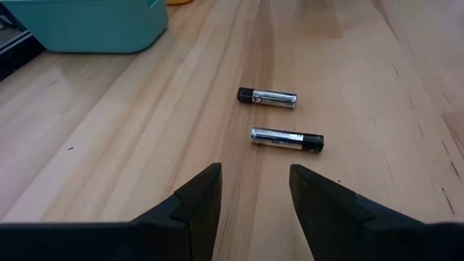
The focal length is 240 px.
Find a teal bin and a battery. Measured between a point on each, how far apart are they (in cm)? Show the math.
Teal bin: pixel (75, 25), depth ≈ 22.9 cm
Battery: pixel (305, 141), depth ≈ 13.8 cm
Difference in the image plane ≈ 22.8 cm
Depth difference = 22.9 − 13.8 = 9.1 cm
Straight-line distance = √(difference in the image plane² + depth difference²) = √(22.8² + 9.1²) = 24.5 cm
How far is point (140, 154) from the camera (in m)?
0.154
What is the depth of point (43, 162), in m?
0.158
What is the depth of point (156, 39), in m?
0.271
